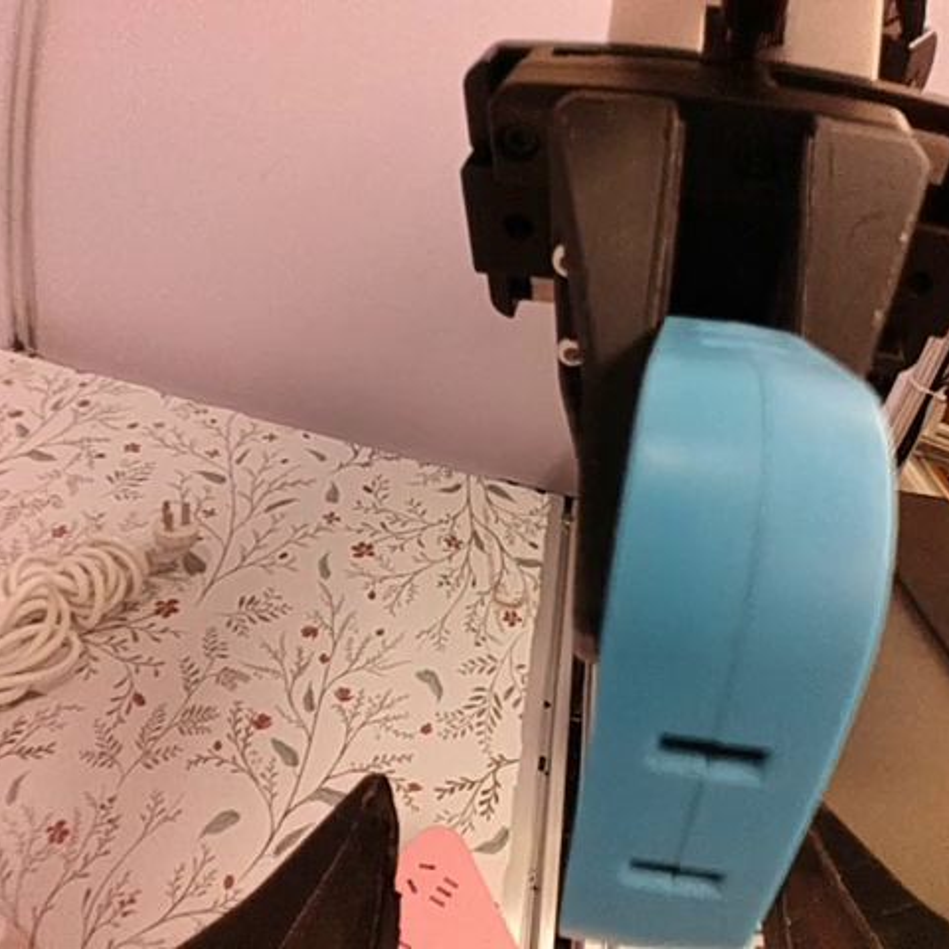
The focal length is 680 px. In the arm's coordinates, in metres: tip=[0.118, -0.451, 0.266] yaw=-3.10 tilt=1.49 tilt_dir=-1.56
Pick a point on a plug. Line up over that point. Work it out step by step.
Plug: pixel (734, 633)
Where the gripper would land: below the picture
Offset right in the picture ≈ -0.010 m
Offset up in the picture ≈ -0.027 m (measured in the arm's xy plane; from this camera angle, the point appears above the landing spot)
Picture right, in the arm's axes = (cos(yaw), sin(yaw)) = (cos(-3.10), sin(-3.10)) = (-0.999, -0.042)
Picture up, in the arm's axes = (-sin(yaw), cos(yaw)) = (0.042, -0.999)
Move = offset right × picture right + offset up × picture up = -0.010 × (-0.999, -0.042) + (-0.027) × (0.042, -0.999) = (0.009, 0.027) m
Goal = tip + move = (0.118, -0.451) + (0.009, 0.027) = (0.127, -0.424) m
Distance to move = √(0.009² + 0.027²) = 0.028 m
Lined up already (within 0.02 m)? 0.028 ≥ 0.02, so no
